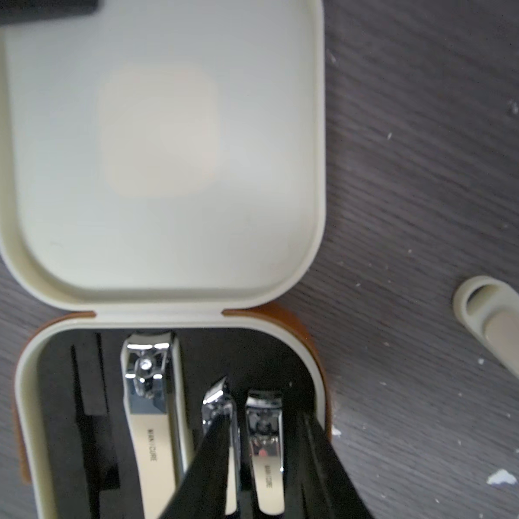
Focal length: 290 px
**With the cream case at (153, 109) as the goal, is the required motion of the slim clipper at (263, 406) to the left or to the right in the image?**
left

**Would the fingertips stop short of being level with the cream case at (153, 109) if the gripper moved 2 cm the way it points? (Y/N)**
Y

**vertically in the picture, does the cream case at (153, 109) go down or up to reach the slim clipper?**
down

